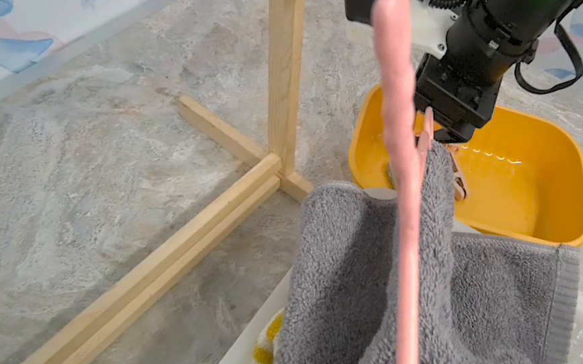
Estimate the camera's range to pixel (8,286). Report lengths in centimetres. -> 42.5 centimetres
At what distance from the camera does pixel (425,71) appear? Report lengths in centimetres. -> 35.2 centimetres
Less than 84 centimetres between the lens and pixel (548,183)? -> yes
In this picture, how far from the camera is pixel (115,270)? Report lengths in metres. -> 0.432 metres
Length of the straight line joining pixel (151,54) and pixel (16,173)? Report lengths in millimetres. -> 189 millimetres
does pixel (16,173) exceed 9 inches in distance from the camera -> yes
